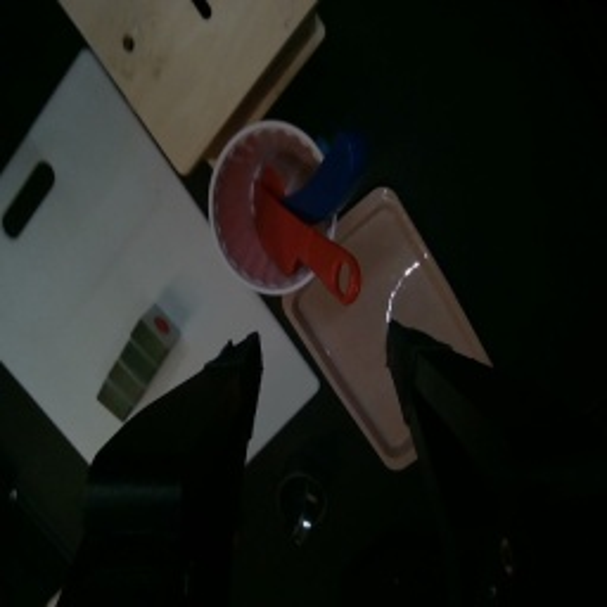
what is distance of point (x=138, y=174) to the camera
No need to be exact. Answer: The distance from the camera to point (x=138, y=174) comes out to 39 cm.
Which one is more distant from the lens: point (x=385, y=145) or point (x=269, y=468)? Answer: Of the pair point (x=385, y=145) and point (x=269, y=468), the one farther out is point (x=269, y=468).
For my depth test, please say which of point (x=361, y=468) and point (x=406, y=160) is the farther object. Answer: Between point (x=361, y=468) and point (x=406, y=160), the more distant from the lens is point (x=361, y=468).
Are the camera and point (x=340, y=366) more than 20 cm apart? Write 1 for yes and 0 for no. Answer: 1
